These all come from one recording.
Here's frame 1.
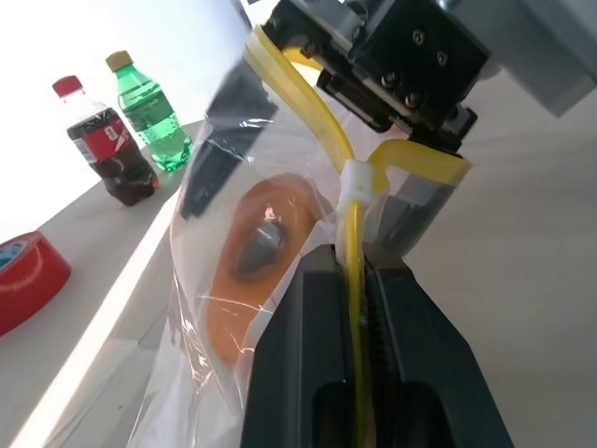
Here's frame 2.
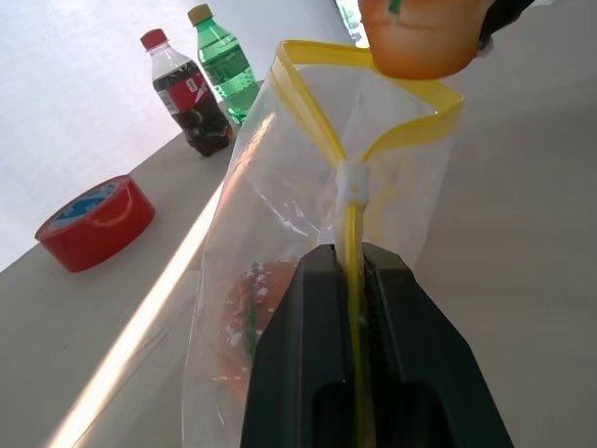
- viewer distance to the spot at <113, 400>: 9.2 inches
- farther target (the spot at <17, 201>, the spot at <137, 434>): The spot at <17, 201>
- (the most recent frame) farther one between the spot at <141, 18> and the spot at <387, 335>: The spot at <141, 18>
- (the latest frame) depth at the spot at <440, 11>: 4.7 inches
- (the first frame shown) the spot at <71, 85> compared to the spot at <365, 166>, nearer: The spot at <365, 166>
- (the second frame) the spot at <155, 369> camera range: 9.4 inches
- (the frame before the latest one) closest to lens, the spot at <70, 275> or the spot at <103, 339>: The spot at <103, 339>
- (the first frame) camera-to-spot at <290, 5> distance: 4.7 inches
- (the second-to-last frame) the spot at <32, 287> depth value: 14.5 inches
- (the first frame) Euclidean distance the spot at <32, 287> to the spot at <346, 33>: 14.9 inches
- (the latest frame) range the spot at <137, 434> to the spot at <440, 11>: 8.9 inches
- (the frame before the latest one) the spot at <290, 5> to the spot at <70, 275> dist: 15.3 inches
